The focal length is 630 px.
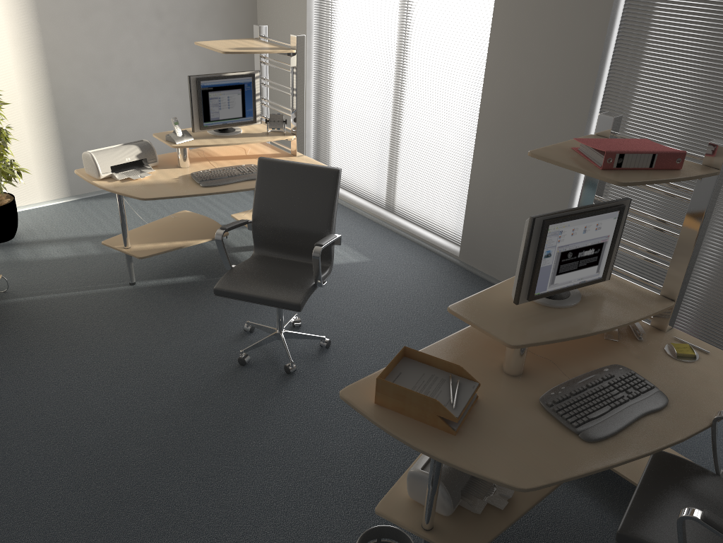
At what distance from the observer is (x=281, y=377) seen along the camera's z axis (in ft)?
11.4

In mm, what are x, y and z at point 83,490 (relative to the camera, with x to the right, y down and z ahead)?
(-1214, 955, 2735)

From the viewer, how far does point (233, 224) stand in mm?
3399

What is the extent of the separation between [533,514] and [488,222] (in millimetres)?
2232

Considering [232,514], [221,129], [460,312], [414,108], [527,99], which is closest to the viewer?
[460,312]

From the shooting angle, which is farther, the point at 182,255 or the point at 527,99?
the point at 182,255

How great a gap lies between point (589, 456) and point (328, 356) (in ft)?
6.17

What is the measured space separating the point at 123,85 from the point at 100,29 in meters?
0.48

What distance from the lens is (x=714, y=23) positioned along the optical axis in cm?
308

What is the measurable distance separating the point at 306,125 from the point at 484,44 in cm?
217

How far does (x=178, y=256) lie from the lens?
184 inches

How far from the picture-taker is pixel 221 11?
18.7 ft

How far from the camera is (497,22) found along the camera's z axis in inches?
155

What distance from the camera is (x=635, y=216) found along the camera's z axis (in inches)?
145

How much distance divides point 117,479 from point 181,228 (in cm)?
206

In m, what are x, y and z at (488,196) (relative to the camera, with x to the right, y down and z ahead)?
(0.89, -0.53, 4.40)

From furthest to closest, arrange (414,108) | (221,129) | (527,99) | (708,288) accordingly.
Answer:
(414,108)
(221,129)
(527,99)
(708,288)

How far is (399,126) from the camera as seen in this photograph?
499 cm

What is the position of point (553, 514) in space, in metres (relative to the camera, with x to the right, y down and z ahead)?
(0.84, 1.06, 2.75)

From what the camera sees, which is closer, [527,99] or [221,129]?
[527,99]

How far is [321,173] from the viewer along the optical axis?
11.3 ft

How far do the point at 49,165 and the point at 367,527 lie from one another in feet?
13.9

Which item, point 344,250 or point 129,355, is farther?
point 344,250
